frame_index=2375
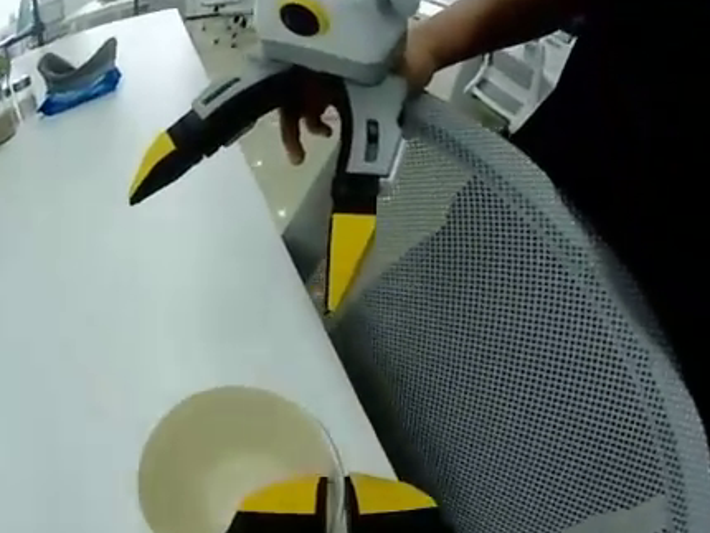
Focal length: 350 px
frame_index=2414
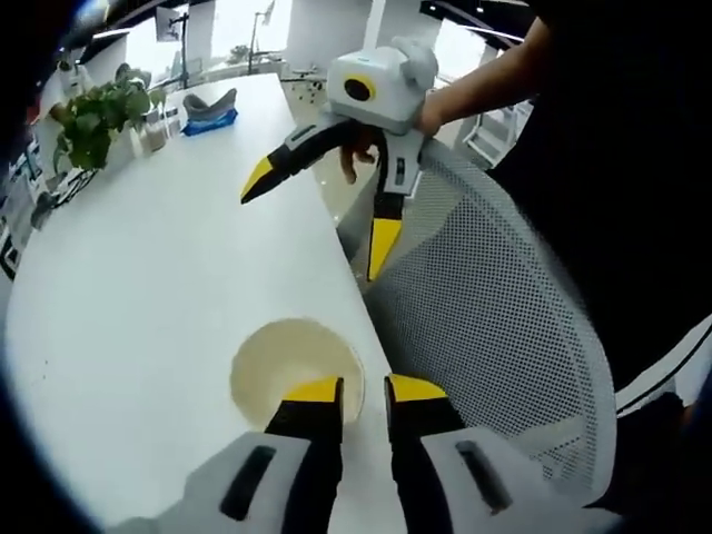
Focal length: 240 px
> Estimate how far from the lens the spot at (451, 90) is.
21.5 cm.
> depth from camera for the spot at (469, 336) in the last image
Roughly 22.1 cm.
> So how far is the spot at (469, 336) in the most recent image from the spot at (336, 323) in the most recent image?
Roughly 14.6 cm in a straight line.
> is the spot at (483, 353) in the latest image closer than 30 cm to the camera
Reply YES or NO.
YES.
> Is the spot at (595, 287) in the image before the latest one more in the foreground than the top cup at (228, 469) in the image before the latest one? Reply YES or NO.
NO.
